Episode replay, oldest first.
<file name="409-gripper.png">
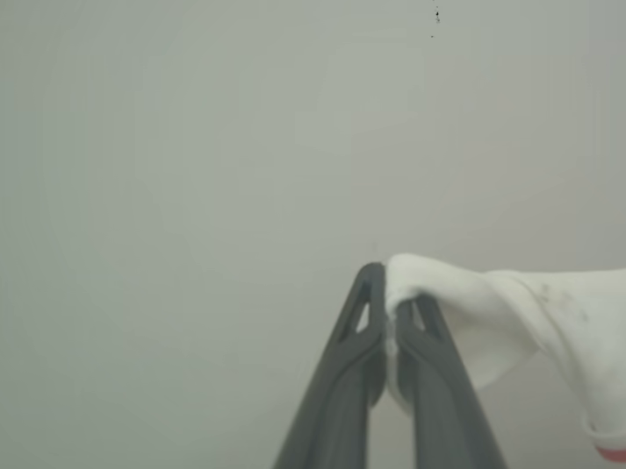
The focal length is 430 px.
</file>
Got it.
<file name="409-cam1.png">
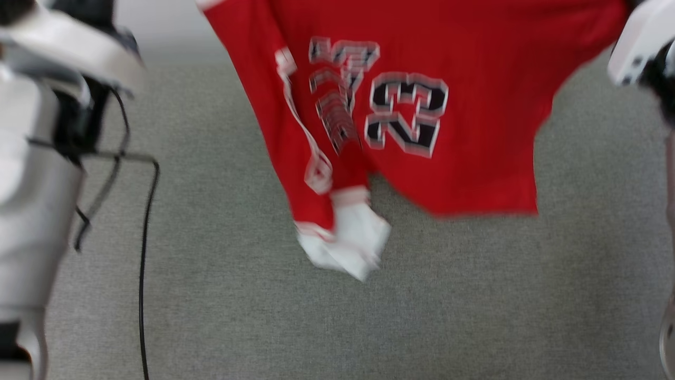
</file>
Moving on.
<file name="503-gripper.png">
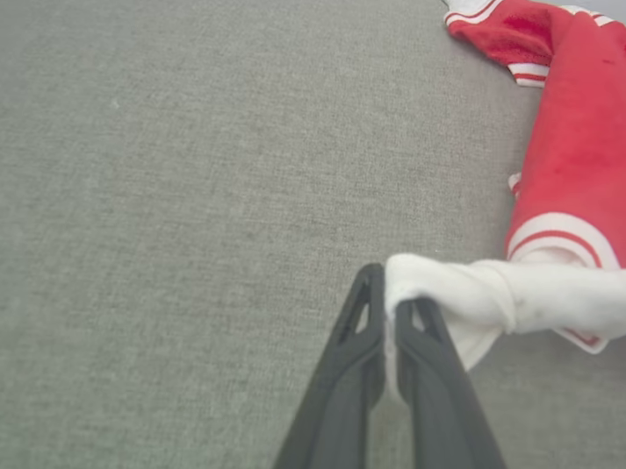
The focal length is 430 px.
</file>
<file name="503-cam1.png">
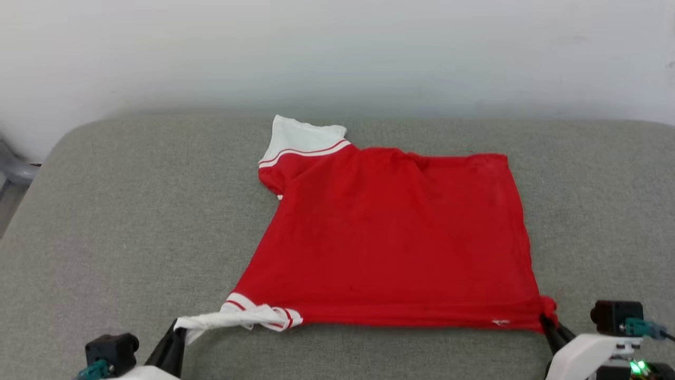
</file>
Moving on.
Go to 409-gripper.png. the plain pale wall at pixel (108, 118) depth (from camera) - 42.5 cm
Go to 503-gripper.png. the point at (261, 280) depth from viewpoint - 17.2 cm
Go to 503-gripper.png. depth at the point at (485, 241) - 18.2 cm
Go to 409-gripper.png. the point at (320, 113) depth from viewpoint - 42.0 cm
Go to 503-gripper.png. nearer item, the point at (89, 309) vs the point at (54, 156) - The point at (89, 309)
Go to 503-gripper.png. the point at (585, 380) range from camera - 14.7 cm
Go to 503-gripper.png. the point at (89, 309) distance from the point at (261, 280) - 5.8 cm
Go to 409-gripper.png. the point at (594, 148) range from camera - 40.8 cm
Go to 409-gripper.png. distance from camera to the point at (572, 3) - 39.5 cm
